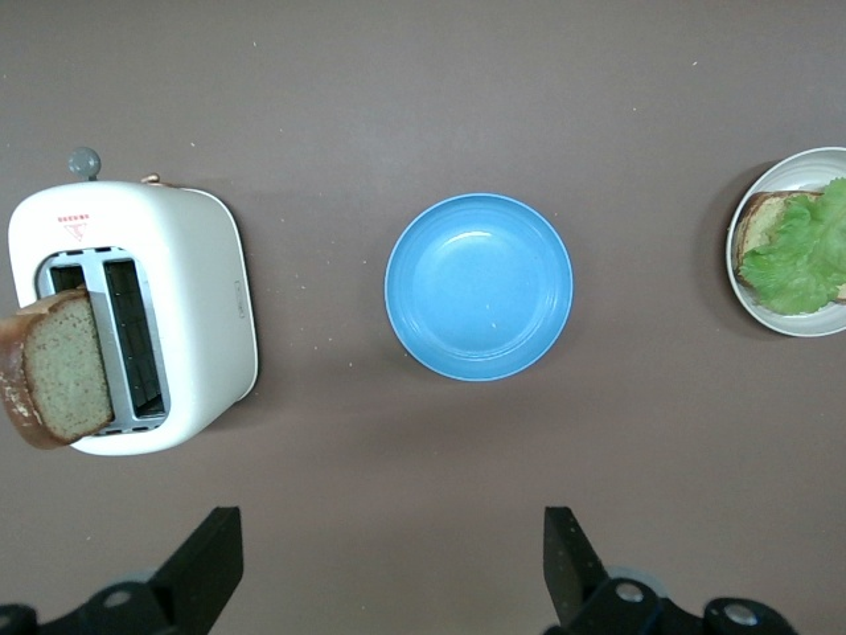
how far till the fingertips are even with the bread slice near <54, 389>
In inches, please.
7.7 in or so.

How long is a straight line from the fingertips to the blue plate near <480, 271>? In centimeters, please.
Distance is 41.2 cm.

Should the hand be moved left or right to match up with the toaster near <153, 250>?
Left for the toaster near <153, 250>.

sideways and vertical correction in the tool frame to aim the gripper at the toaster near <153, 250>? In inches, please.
You'd move 7.9 in left and 3.8 in up.

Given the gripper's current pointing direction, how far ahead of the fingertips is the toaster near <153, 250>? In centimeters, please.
It's 23.8 cm.

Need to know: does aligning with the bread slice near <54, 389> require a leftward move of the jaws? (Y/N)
Y.

